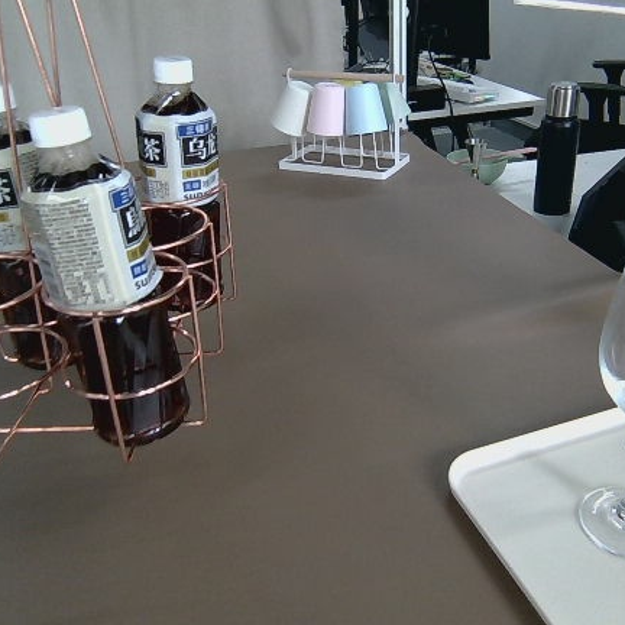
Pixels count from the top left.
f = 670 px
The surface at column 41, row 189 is 0.276 m above the work surface.
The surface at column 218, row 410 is 0.000 m above the work surface.
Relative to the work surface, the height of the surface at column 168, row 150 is 0.257 m.
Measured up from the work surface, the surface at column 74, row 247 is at 0.247 m.
